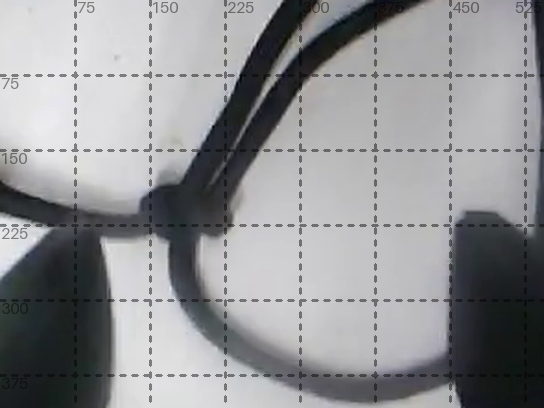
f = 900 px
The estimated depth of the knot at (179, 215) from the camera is 258mm.
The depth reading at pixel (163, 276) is 266mm.
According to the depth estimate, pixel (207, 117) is 256mm from the camera.
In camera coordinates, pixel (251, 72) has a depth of 250mm.
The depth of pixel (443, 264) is 260mm.
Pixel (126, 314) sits 269mm from the camera.
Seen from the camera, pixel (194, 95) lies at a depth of 255mm.
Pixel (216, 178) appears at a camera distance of 255mm.
